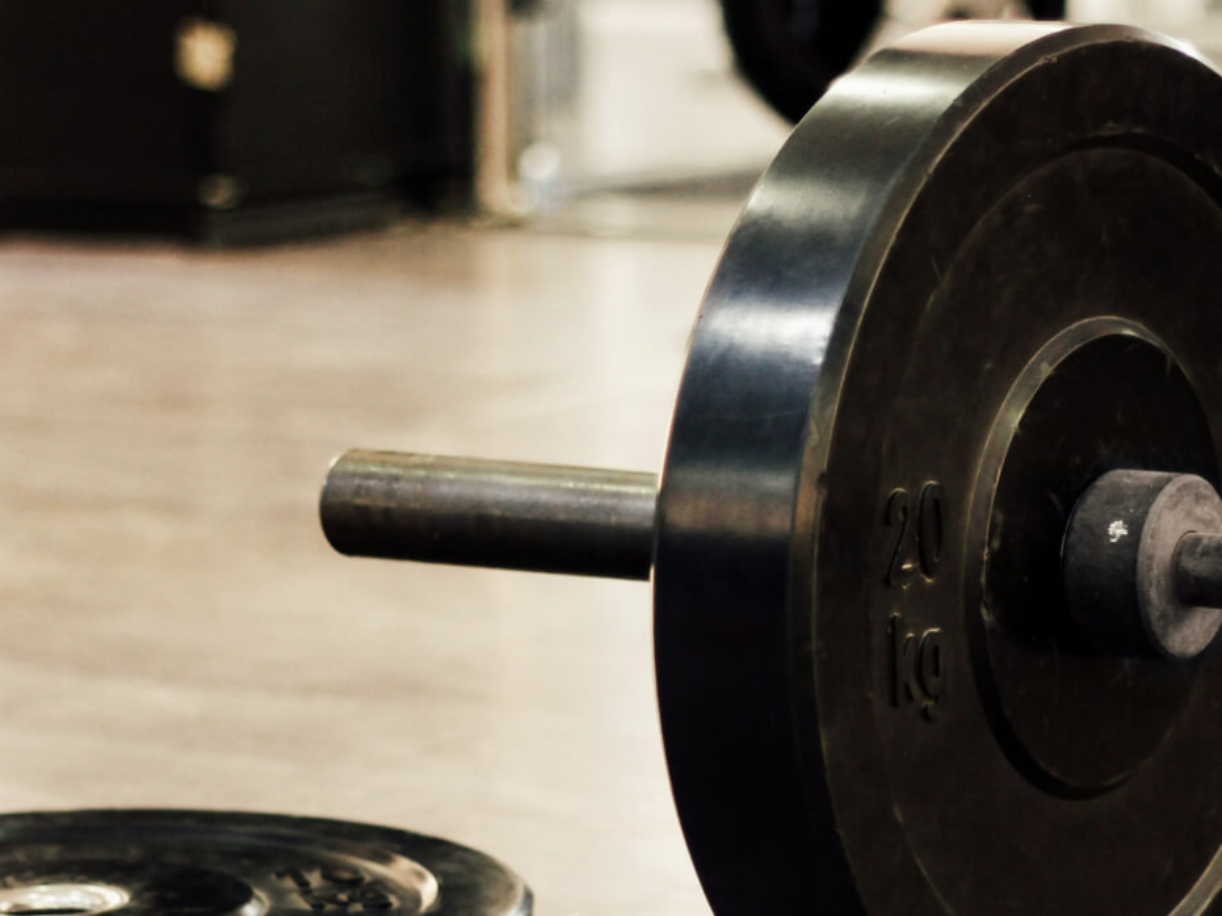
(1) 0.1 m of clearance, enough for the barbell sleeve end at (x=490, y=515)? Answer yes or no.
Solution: yes
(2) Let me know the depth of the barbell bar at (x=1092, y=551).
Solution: 1.59 m
